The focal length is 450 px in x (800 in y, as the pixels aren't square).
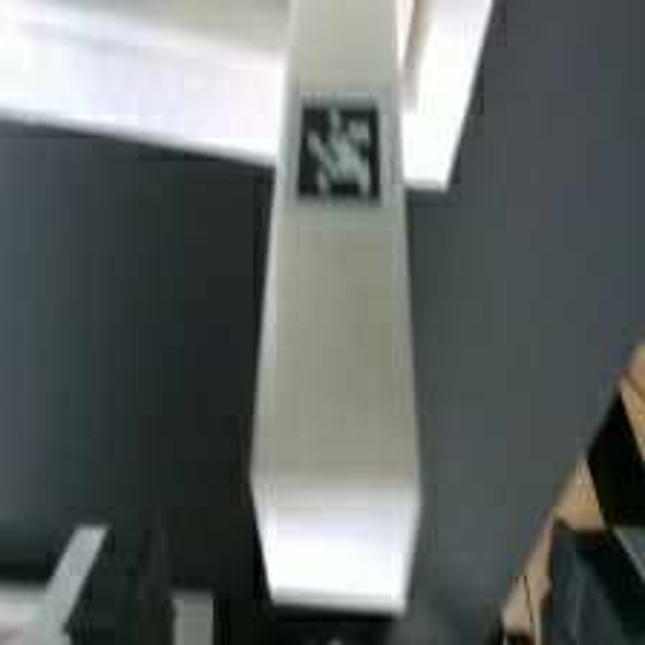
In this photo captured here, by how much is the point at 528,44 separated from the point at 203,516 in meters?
0.290

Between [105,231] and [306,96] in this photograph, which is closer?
[306,96]

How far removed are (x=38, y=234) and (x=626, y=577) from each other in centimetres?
26.3

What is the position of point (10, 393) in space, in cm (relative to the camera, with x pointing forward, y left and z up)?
(28.9, 20.1, -2.7)

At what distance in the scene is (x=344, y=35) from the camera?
12.6cm

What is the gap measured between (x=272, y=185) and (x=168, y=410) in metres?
0.127

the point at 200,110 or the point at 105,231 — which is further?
the point at 105,231

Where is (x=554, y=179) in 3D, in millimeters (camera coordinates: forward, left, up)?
(239, -119, 40)

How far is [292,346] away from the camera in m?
0.092

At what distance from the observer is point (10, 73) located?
0.170 metres

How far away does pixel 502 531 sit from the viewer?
1.284 ft

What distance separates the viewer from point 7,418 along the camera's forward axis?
0.984ft

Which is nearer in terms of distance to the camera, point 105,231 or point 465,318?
point 105,231

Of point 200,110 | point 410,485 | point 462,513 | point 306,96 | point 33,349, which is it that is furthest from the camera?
point 462,513

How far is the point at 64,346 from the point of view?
0.274m

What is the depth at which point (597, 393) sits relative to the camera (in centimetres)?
31.6

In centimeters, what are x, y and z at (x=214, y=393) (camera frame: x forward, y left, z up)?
(29.7, 7.4, -2.8)

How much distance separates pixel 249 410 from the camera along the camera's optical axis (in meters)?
0.307

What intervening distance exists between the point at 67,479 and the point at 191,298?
0.487ft

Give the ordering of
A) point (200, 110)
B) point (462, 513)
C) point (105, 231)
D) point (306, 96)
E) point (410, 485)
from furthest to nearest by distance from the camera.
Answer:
point (462, 513)
point (105, 231)
point (200, 110)
point (306, 96)
point (410, 485)

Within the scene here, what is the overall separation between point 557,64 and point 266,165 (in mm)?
140

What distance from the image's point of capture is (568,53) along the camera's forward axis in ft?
0.687

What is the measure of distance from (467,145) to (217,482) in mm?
223
